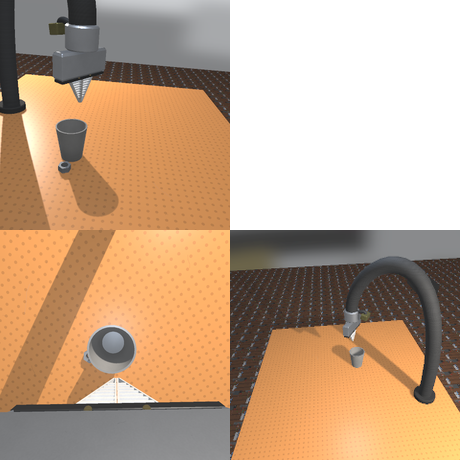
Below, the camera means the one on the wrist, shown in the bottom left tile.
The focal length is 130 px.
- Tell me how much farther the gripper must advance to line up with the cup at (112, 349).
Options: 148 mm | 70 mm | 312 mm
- 148 mm
